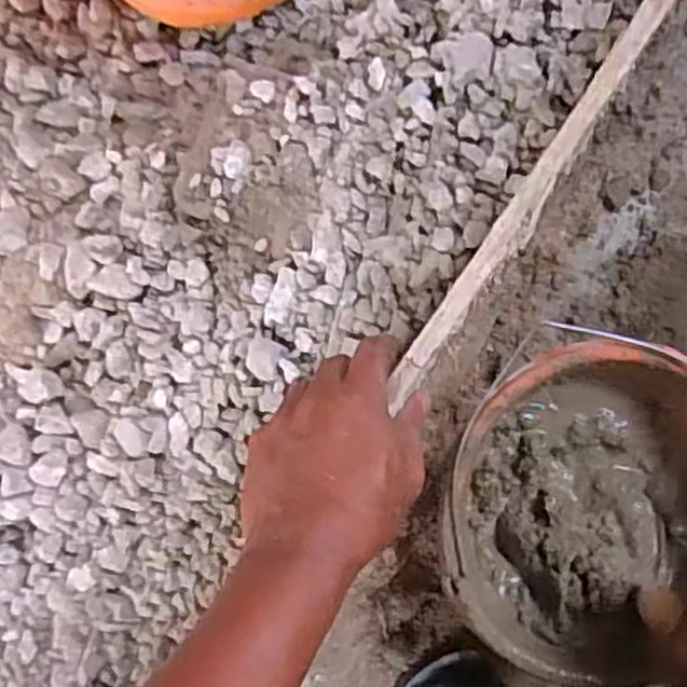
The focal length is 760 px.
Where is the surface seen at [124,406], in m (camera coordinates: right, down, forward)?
(-0.166, 0.053, 0.636)

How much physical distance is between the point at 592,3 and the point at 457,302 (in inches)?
9.12

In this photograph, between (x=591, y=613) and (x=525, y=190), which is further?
(x=591, y=613)

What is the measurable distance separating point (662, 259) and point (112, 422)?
0.498m

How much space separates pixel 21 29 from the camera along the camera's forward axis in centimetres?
71.6

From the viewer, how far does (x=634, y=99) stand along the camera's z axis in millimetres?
659

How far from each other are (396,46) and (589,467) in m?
0.346

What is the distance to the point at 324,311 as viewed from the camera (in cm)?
52.5

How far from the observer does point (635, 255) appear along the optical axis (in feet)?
2.246

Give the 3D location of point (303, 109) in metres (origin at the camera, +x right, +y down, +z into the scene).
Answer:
(-0.022, -0.159, 0.562)

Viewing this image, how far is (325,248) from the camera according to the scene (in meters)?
0.531

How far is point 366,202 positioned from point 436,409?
0.658ft

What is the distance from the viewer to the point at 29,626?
674 millimetres

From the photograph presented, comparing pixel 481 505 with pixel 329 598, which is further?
pixel 481 505

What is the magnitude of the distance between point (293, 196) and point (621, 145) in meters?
0.316

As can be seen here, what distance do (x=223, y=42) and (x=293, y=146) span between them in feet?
0.624

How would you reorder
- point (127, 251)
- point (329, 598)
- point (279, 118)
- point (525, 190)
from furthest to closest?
point (127, 251), point (279, 118), point (525, 190), point (329, 598)

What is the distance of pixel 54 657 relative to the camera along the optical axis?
66.1 cm

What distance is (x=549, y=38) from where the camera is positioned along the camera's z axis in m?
0.488

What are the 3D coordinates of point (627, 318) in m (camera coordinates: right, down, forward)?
(0.266, -0.023, 0.682)

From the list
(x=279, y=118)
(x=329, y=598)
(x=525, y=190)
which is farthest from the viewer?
(x=279, y=118)

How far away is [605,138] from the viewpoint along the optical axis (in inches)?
26.17

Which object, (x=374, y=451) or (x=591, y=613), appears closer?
(x=374, y=451)
